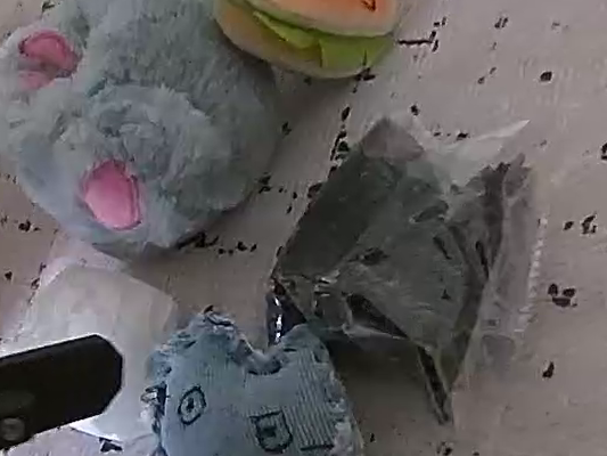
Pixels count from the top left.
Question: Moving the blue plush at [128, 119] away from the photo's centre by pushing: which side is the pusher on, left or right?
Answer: Right.

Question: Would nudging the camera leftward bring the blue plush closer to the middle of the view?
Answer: Yes.

